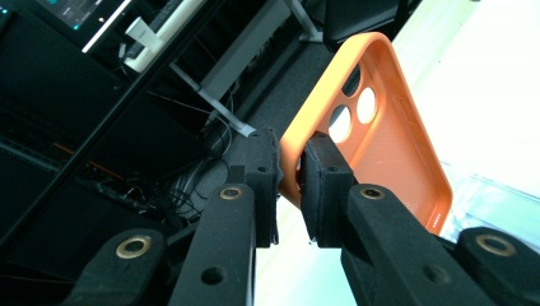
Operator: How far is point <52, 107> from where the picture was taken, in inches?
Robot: 50.3
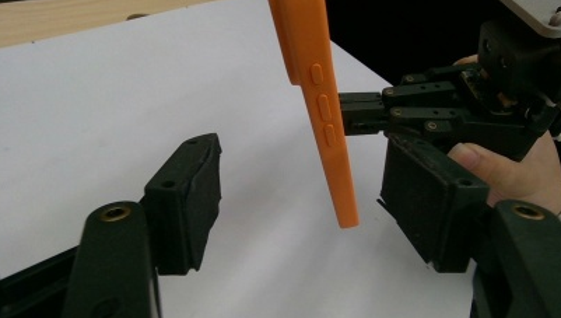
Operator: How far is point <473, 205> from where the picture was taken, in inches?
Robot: 2.9
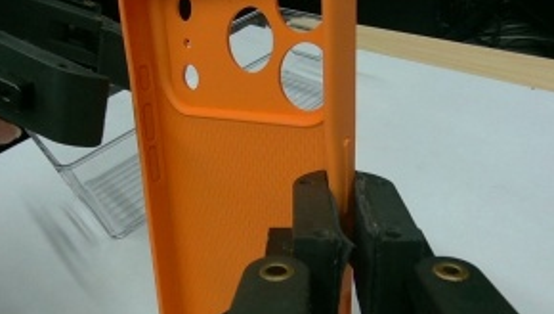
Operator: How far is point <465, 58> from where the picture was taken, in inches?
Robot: 18.1
